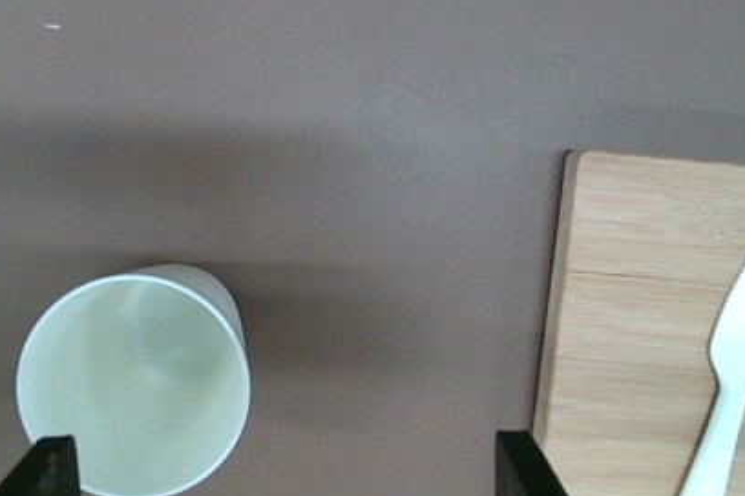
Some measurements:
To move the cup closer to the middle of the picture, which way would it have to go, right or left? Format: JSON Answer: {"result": "right"}
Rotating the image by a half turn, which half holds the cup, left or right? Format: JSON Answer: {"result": "right"}
